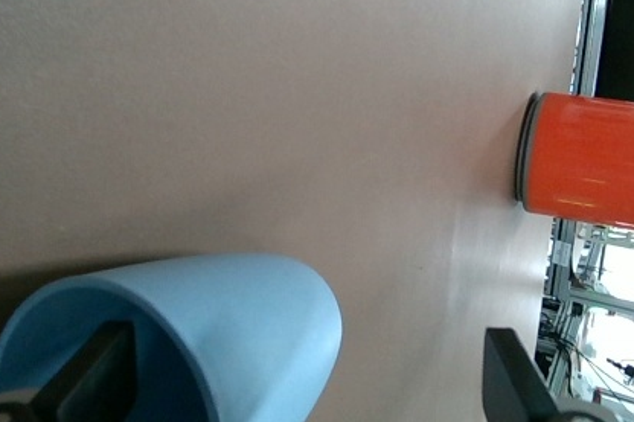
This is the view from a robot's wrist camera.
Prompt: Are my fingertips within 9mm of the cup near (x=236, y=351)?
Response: No.

